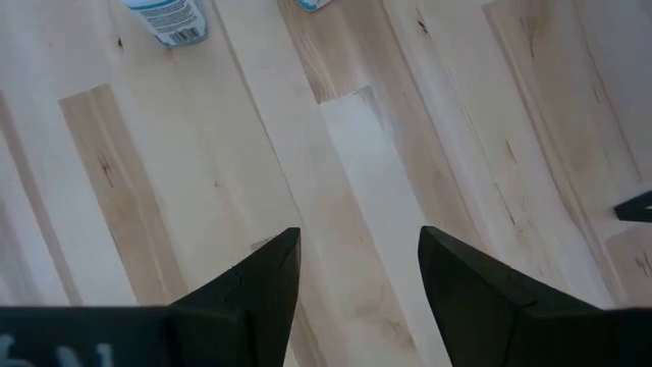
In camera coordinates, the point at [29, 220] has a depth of 23.4 cm.
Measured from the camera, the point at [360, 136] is 25.4 cm away.
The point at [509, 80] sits 26.5 cm from the camera.
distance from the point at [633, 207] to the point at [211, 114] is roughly 34.1 cm
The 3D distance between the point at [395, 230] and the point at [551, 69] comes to 18.4 cm.
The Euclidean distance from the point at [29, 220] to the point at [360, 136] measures 24.7 cm.
